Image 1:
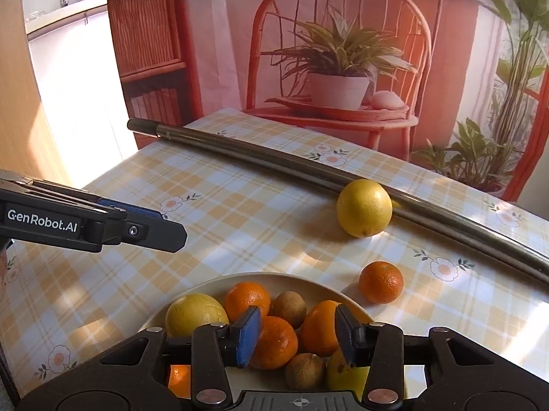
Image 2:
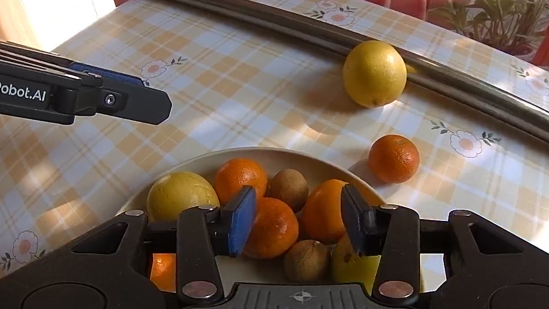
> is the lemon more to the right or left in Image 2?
Right.
